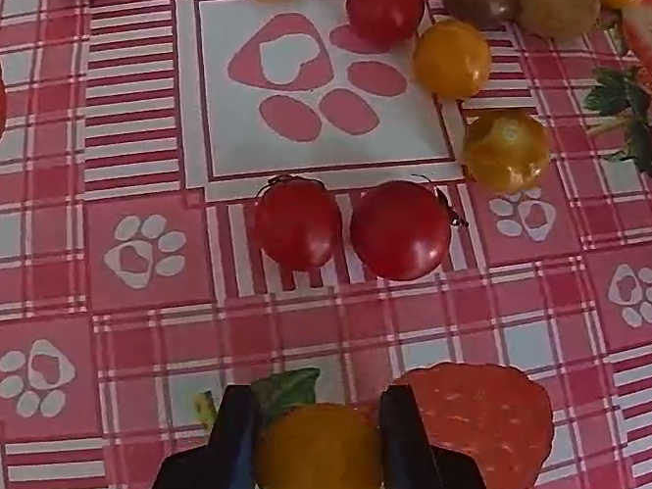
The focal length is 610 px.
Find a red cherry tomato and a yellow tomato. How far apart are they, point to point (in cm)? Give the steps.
Red cherry tomato: at (294, 218), depth ≈ 13.1 cm
Yellow tomato: at (316, 461), depth ≈ 11.0 cm
Difference across the image ≈ 4.7 cm
Depth difference = 13.1 − 11.0 = 2.1 cm
Distance = √(difference across the image² + depth difference²) = √(4.7² + 2.1²) = 5.1 cm
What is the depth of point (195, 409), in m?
0.13
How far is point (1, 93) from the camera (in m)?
0.15
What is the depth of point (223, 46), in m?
0.16
